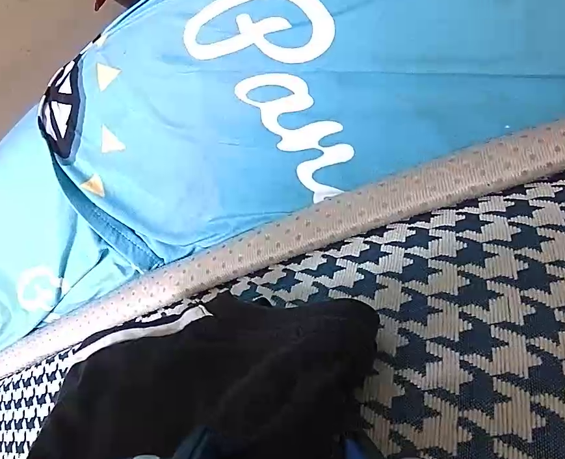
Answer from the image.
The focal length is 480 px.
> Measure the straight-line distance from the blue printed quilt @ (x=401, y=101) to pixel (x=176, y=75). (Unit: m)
0.131 metres
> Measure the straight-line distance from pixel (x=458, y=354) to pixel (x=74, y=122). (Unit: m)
0.289 metres
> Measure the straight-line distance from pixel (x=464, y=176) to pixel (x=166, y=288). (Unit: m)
0.198 metres
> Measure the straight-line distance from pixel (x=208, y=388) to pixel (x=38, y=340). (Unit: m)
0.296 metres
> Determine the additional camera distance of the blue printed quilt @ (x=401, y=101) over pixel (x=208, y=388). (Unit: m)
0.064 metres
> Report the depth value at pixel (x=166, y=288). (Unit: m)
0.313 metres
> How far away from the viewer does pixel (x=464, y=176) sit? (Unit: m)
0.226 metres
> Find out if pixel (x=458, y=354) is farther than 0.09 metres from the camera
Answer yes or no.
yes
